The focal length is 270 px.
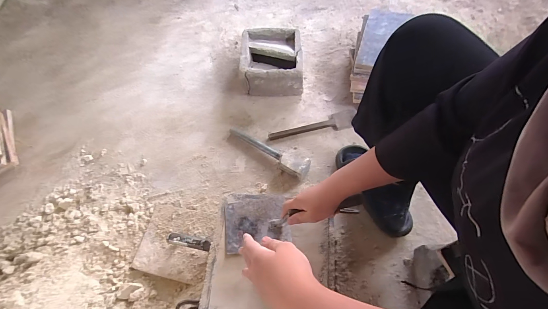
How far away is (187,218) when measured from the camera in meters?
0.707

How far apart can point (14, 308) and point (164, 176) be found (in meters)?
0.391

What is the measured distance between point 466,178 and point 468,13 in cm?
108.1

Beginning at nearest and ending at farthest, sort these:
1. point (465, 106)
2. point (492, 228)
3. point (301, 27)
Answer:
point (492, 228) → point (465, 106) → point (301, 27)

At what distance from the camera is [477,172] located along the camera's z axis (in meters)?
0.258

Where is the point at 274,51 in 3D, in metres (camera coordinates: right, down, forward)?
(0.001, -0.324, 0.860)

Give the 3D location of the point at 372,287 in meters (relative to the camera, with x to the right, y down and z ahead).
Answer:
(0.220, 0.298, 0.616)

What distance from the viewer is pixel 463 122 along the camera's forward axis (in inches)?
12.74

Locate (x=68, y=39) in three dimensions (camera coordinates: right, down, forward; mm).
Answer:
(-792, -444, 1055)

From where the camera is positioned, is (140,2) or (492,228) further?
(140,2)

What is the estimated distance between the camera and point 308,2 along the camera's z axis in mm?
1129

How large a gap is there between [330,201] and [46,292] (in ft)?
1.980

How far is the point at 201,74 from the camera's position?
3.066ft

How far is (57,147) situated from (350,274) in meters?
0.912

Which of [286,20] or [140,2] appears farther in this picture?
[140,2]

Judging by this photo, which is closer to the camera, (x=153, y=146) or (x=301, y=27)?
(x=153, y=146)

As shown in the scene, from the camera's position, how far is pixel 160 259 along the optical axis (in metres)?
0.668

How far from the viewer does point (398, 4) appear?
1.078 metres

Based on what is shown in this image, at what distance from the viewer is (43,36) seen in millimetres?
1080

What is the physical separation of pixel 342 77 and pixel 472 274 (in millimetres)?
763

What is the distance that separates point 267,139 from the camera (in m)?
0.829

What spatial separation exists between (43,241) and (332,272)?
70.2 cm

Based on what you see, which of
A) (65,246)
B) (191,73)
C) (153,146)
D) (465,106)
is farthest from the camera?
(191,73)
